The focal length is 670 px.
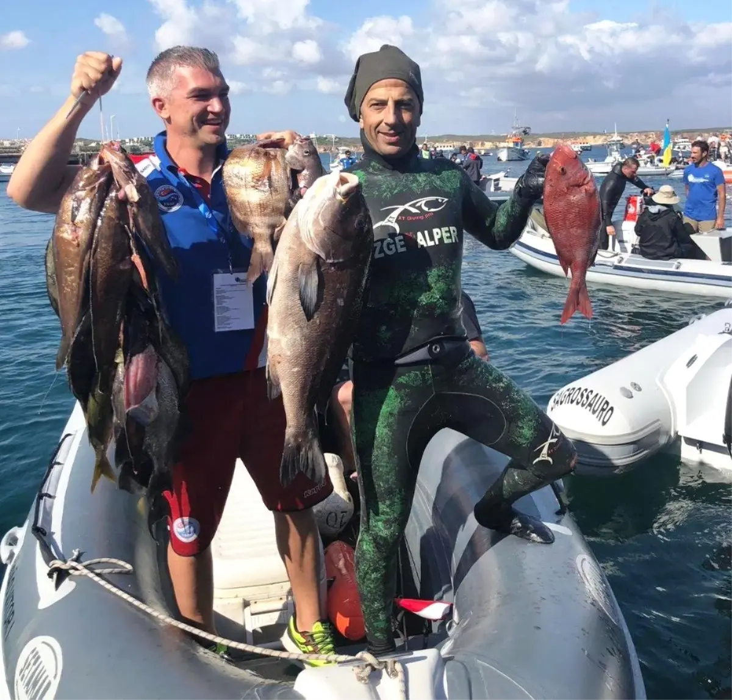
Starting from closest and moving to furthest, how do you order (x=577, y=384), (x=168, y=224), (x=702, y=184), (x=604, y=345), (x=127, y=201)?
(x=127, y=201) → (x=168, y=224) → (x=577, y=384) → (x=604, y=345) → (x=702, y=184)

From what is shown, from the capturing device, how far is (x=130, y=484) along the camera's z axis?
118 inches

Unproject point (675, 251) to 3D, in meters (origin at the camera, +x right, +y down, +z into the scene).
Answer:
(6.36, -2.02, 13.75)

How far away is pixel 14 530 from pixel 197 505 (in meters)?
2.04

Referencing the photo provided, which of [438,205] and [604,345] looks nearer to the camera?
[438,205]

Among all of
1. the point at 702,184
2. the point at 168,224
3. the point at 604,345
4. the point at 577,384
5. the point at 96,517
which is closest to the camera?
the point at 168,224

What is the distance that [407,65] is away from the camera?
288 cm

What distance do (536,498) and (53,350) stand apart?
9774mm

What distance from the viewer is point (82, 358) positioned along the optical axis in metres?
2.57

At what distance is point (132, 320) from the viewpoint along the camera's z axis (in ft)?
8.46

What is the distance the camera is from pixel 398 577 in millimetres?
4223

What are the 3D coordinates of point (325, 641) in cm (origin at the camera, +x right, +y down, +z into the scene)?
(-21, 148, 341)

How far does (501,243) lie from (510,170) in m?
60.1

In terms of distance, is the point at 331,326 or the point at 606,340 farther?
the point at 606,340

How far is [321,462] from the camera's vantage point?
2.86 metres

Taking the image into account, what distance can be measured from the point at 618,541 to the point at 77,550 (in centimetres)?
441

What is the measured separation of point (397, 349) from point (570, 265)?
38.0 inches

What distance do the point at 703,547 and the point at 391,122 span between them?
15.1 feet

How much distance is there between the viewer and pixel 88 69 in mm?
2363

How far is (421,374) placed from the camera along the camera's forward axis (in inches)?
118

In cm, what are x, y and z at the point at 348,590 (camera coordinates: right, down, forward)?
(-10, 134, 374)

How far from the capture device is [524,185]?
310cm
